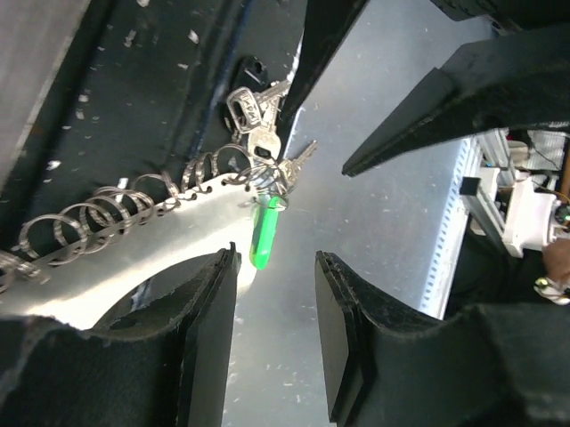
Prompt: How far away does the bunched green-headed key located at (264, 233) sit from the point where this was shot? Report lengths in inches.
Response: 8.8 in

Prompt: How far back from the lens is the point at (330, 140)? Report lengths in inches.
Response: 11.0 in

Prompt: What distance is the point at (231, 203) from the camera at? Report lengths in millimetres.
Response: 208 mm

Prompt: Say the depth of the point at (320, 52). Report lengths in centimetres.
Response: 12.7 cm

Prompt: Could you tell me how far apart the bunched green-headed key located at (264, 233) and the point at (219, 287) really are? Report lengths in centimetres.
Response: 12.2 cm

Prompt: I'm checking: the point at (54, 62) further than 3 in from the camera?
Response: Yes

